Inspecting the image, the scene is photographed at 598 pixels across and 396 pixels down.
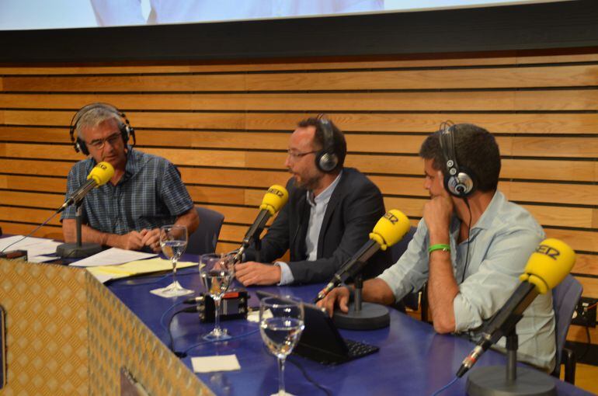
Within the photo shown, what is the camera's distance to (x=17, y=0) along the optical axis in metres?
5.29

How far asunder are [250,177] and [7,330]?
8.96 feet

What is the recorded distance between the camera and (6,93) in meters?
5.70

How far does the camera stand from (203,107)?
5090 millimetres

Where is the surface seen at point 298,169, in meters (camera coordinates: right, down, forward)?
(0.00, -0.14, 3.15)

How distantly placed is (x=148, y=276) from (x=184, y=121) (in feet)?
8.96

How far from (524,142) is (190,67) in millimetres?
2568

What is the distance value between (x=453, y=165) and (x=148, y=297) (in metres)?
1.15

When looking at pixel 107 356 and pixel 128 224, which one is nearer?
pixel 107 356

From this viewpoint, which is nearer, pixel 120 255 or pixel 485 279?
pixel 485 279

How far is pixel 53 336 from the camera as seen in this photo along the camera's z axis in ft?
7.63

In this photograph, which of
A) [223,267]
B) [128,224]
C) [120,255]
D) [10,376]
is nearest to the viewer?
[223,267]

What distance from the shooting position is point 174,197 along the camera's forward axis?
3709 millimetres

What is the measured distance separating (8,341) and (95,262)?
505mm

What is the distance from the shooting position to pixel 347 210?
3.02m

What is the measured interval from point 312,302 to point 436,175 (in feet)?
2.04

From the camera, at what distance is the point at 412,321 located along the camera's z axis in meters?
2.06

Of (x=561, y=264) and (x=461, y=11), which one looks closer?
(x=561, y=264)

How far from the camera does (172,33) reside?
491cm

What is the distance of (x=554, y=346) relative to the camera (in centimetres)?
209

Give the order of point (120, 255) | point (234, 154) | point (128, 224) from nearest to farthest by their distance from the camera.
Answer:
point (120, 255) < point (128, 224) < point (234, 154)

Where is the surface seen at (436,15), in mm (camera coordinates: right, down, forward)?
(865, -1148, 4078)

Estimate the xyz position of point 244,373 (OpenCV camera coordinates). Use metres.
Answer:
(-0.13, 0.43, 1.59)
